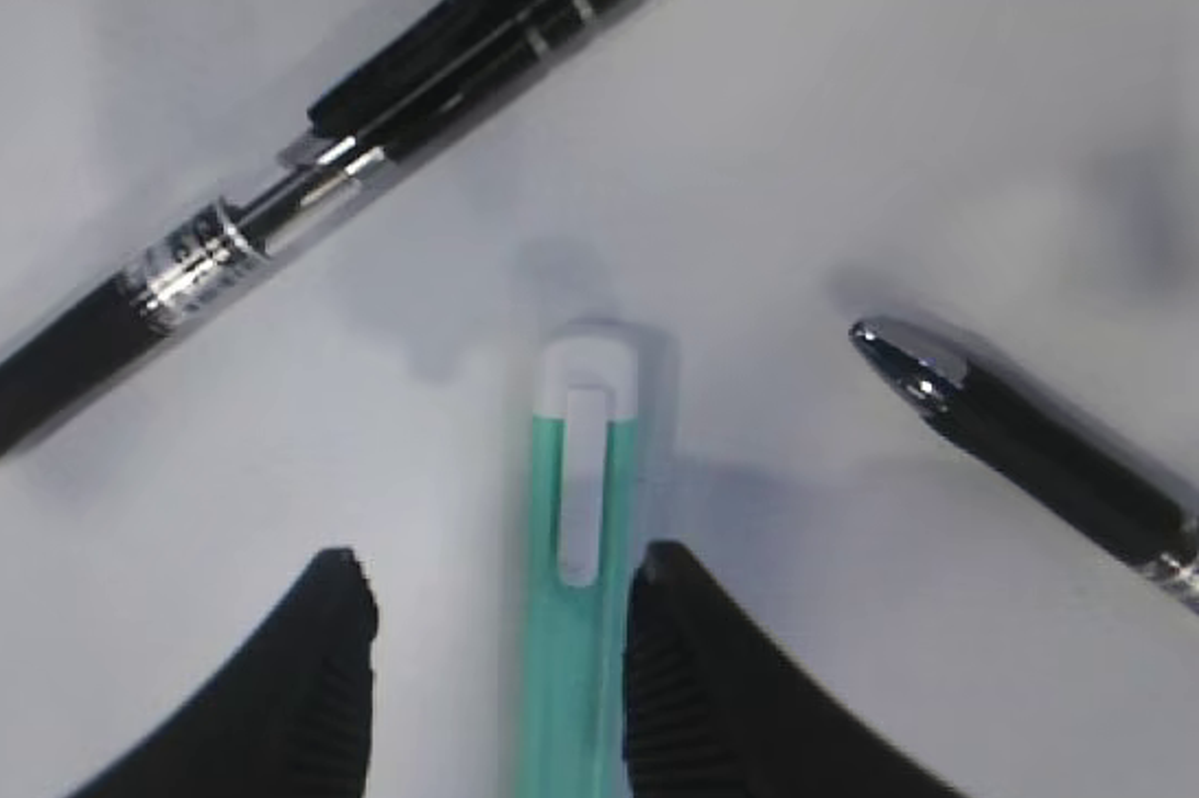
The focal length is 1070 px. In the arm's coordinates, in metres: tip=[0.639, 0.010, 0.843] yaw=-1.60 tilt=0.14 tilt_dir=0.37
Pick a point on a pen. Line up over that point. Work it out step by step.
Pen: pixel (1026, 441)
Going straight down, the gripper lands at: (502, 421)
Offset right in the picture: about 0.075 m
Offset up in the picture: about 0.001 m
Picture right, in the arm's axes = (cos(yaw), sin(yaw)) = (cos(-1.60), sin(-1.60)) = (-0.029, -1.000)
Picture up, in the arm's axes = (-sin(yaw), cos(yaw)) = (1.000, -0.029)
Move = offset right * picture right + offset up * picture up = 0.075 * (-0.029, -1.000) + 0.001 * (1.000, -0.029) = (-0.001, -0.075) m
Target = tip + move = (0.639, 0.010) + (-0.001, -0.075) = (0.638, -0.065) m
Distance to move = sqrt((-0.001)^2 + (-0.075)^2) = 0.075 m
Lined up before the move (within 0.02 m)? 0.075 >= 0.02, so no
